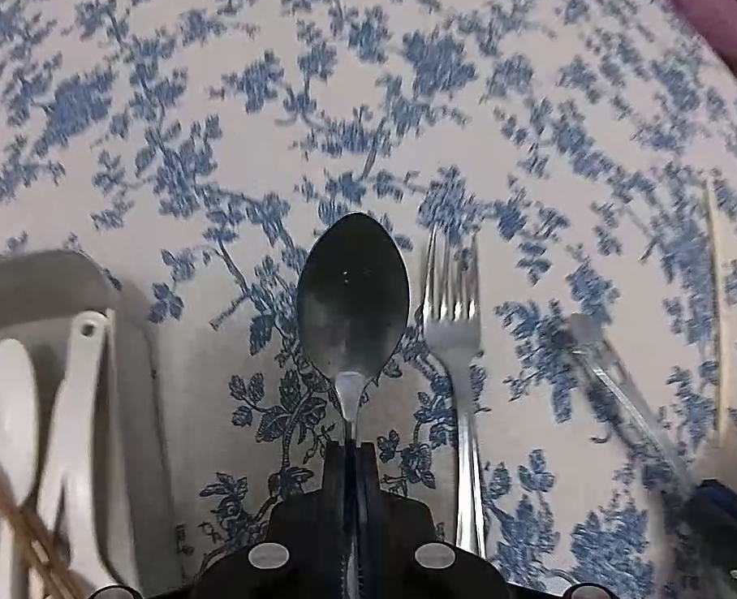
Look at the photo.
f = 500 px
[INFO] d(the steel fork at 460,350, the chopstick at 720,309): 17.9 centimeters
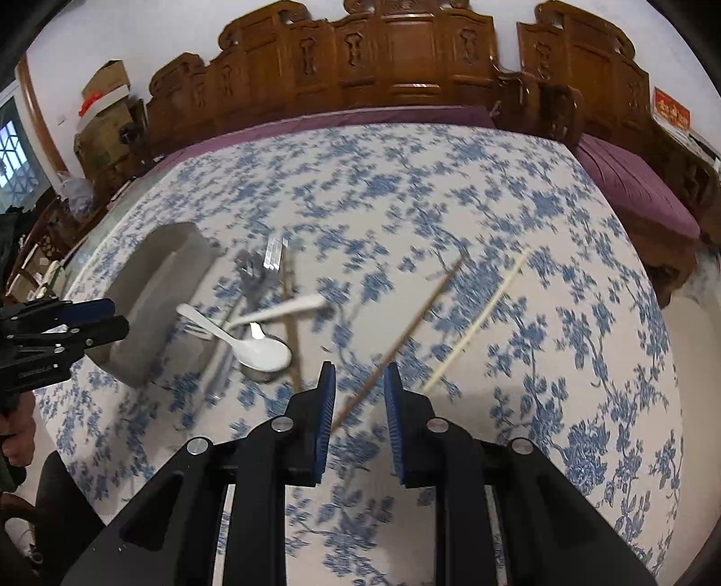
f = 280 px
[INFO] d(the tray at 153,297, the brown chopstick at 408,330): 25.9 centimeters
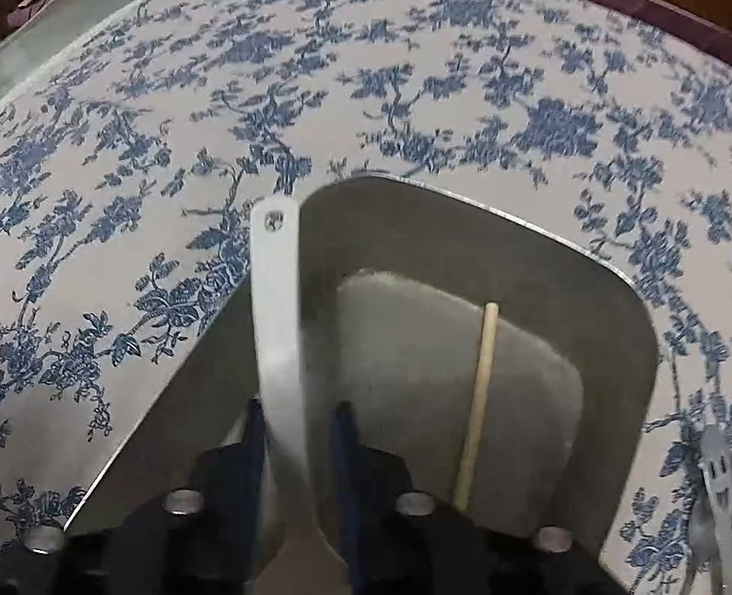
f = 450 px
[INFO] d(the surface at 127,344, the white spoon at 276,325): 9.9 centimeters
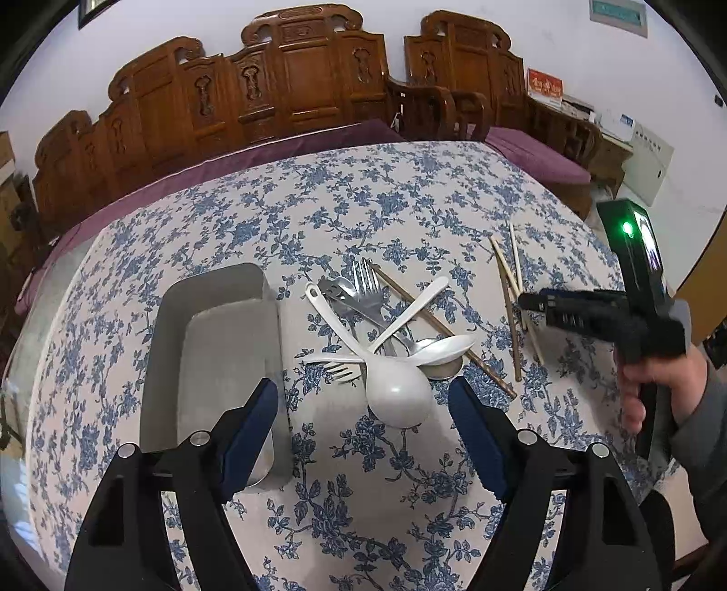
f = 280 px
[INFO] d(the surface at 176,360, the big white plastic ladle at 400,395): 23.1 centimeters
